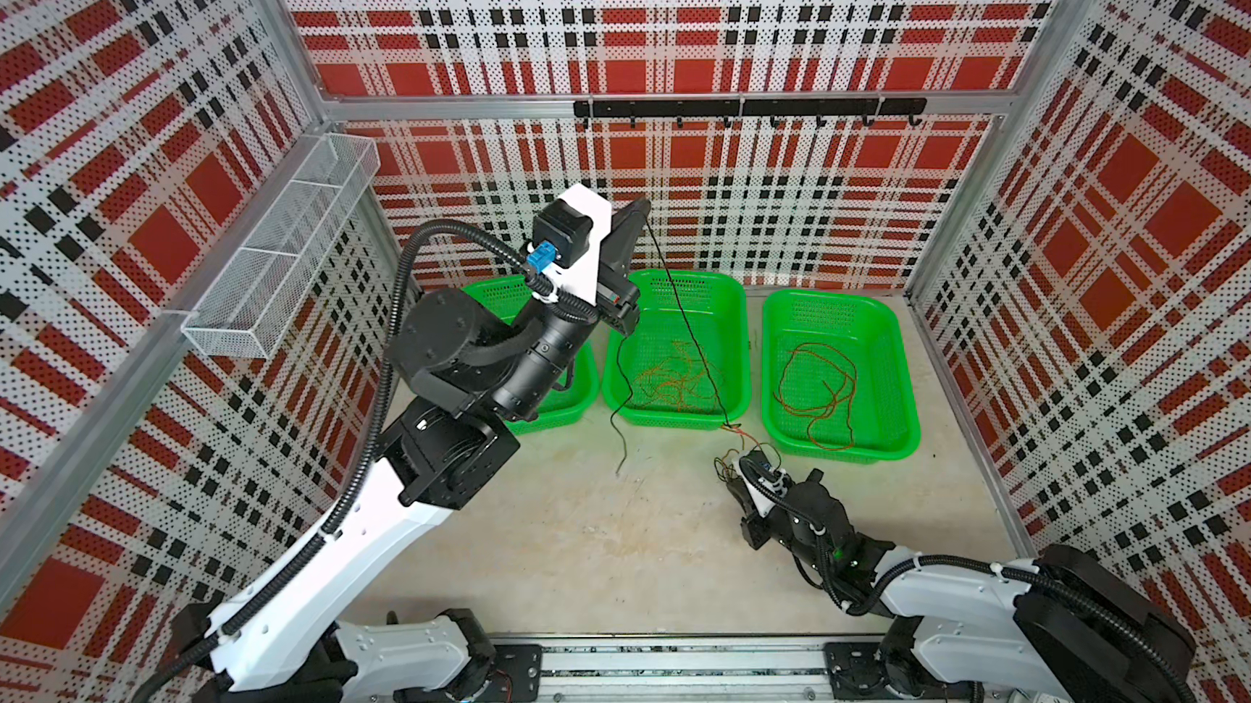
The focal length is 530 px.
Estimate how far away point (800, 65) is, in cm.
87.7
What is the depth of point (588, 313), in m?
0.42
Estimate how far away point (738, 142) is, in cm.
99.5
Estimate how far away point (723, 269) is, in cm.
126.7
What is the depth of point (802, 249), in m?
1.21
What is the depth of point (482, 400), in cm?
38.3
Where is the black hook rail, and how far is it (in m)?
(634, 111), 0.897 m
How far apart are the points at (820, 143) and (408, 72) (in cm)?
73.5
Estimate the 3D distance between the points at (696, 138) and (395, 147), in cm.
55.9
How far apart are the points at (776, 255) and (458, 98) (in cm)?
73.4
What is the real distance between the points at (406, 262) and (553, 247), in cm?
14.0
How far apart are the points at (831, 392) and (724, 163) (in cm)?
49.5
